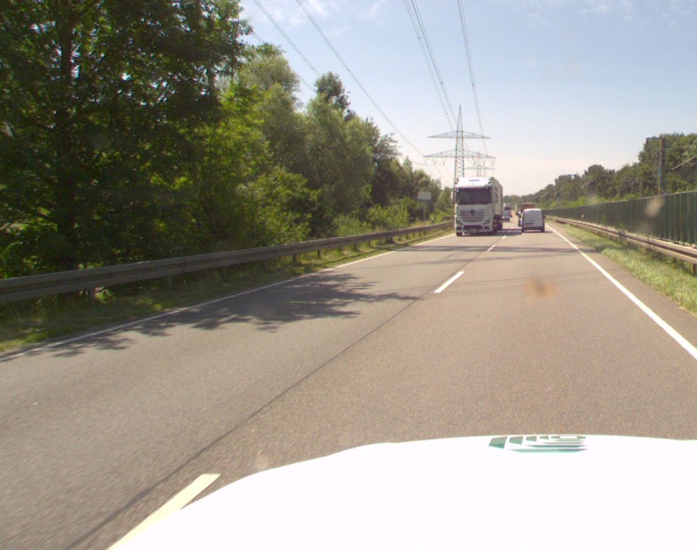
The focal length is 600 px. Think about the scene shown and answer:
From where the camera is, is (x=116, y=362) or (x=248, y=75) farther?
(x=248, y=75)

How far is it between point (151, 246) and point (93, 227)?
4.22 ft

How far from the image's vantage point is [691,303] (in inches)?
323

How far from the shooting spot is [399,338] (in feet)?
24.6

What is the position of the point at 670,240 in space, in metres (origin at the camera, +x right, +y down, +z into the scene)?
(8.21, -0.78, 13.91)

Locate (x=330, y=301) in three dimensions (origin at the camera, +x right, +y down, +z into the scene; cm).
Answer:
(-19, 44, 1109)

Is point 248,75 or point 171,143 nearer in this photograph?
point 171,143

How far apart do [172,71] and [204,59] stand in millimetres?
1538

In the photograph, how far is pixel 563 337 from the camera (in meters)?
6.96

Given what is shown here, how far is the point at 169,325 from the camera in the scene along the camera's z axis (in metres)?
9.71

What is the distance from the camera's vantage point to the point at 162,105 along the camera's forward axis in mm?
15939

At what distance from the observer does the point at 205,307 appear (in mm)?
11341

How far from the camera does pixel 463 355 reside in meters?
6.45

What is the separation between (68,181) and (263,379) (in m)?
9.72

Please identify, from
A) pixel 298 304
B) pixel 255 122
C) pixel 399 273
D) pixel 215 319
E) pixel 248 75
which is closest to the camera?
pixel 215 319

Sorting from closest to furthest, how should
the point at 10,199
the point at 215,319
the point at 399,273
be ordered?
the point at 215,319 → the point at 10,199 → the point at 399,273

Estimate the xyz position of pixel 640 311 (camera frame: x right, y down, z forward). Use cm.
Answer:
(432, 61, 827)

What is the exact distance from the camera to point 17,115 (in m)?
13.4

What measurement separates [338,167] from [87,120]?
103 ft

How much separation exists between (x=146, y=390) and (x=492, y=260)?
45.6 ft

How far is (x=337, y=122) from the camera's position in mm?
46114

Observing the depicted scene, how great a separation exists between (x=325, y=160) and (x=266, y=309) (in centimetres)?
3579

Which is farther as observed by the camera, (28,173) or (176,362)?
(28,173)
